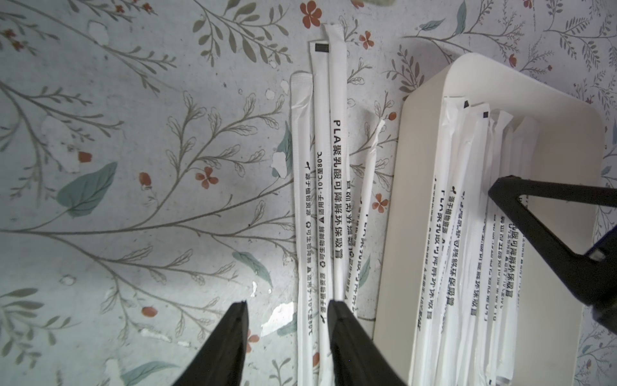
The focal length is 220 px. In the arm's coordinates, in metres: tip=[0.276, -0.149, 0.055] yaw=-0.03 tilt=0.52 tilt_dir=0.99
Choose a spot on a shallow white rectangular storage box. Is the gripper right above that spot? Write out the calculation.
Shallow white rectangular storage box: pixel (543, 355)
Spot straight below the gripper: (272, 271)
Error right in the picture: about 0.244 m
Error up in the picture: about -0.092 m
Picture right, in the arm's axes = (cos(yaw), sin(yaw)) = (cos(-0.03), sin(-0.03)) = (1.000, -0.030)
Picture up, in the arm's axes = (-sin(yaw), cos(yaw)) = (0.030, 1.000)
Move = error right * picture right + error up * picture up = 0.244 * (1.000, -0.030) + (-0.092) * (0.030, 1.000) = (0.241, -0.099) m
New position = tip + move = (0.276, -0.149) + (0.241, -0.099) = (0.517, -0.248) m
Distance to move = sqrt(0.241^2 + (-0.099)^2) = 0.261 m
Lined up (within 0.02 m)? 0.261 >= 0.02, so no
